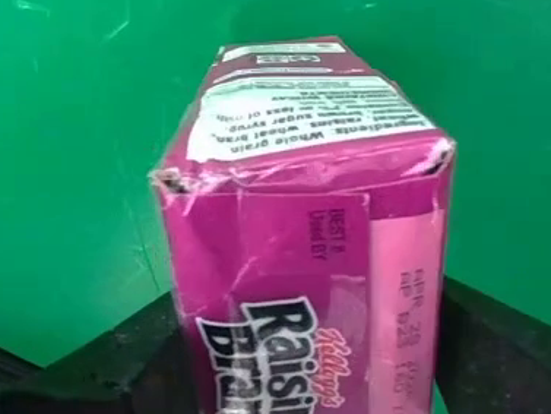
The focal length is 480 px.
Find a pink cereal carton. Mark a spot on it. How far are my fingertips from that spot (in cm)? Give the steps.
Where the fingertips would meet: pixel (319, 290), depth ≈ 11.0 cm
Pink cereal carton: pixel (307, 277), depth ≈ 7.3 cm
Ahead = object depth - fingertip depth = 7.3 - 11.0 = -3.7 cm
Right of the fingertips ≈ -0.5 cm
Down from the fingertips ≈ -0.8 cm
Total distance = √(ahead² + right² + down²) = √((-3.7)² + (-0.5)² + (-0.8)²) = 3.8 cm
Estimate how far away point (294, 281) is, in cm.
7.3
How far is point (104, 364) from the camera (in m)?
0.063
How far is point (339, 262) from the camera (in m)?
0.072
